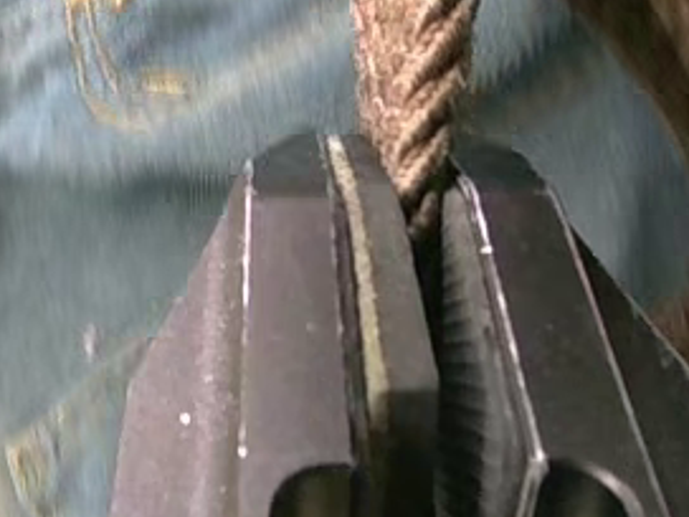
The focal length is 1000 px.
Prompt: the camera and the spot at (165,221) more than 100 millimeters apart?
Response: yes

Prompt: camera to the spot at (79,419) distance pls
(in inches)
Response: 9 inches

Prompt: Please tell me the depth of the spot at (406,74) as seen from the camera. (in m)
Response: 0.08 meters

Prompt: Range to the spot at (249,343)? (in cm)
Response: 7 centimeters

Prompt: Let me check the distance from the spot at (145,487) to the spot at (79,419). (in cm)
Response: 16 centimeters

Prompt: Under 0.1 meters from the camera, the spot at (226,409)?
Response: yes

